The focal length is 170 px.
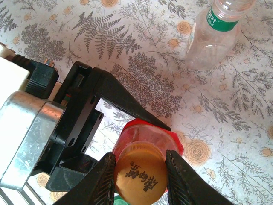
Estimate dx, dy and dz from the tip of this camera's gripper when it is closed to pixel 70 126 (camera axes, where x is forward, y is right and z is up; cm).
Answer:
(3.6, -5.5, 1.4)

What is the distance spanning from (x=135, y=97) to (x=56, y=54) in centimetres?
19.6

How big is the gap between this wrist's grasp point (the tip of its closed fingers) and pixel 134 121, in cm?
5.4

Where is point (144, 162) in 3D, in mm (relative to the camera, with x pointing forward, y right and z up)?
(87, 4, -30)

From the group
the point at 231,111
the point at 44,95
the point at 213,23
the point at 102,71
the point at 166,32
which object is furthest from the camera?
the point at 166,32

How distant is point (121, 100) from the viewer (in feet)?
0.461

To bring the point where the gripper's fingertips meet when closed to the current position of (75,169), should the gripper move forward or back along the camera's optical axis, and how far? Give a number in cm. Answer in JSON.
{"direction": "forward", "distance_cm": 3.6}

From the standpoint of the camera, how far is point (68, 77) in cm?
14.3

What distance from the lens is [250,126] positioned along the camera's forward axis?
0.966 ft

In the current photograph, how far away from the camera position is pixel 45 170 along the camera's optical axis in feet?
0.474

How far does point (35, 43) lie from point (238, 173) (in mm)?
480

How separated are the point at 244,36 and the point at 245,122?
168mm

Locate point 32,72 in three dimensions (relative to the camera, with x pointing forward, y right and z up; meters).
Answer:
(0.083, -0.052, 0.016)

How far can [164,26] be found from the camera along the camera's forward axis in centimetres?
34.0

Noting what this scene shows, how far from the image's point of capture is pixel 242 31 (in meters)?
0.323

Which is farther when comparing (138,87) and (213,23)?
(138,87)

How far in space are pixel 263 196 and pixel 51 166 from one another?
33.1 cm

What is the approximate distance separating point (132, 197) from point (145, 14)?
13.90 inches

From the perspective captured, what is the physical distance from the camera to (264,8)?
1.068 feet

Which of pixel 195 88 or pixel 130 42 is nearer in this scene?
pixel 195 88

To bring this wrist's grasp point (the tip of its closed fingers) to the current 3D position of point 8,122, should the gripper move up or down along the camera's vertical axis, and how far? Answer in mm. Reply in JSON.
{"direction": "up", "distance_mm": 24}

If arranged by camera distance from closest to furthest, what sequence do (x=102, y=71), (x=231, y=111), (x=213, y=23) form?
(x=102, y=71), (x=213, y=23), (x=231, y=111)

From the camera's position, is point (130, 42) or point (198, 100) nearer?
point (198, 100)

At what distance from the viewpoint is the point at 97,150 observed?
0.314 m

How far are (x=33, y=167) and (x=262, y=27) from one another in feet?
1.376

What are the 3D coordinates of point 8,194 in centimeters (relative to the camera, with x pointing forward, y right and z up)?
(31.4, -24.4, -17.1)

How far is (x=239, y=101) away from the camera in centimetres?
30.3
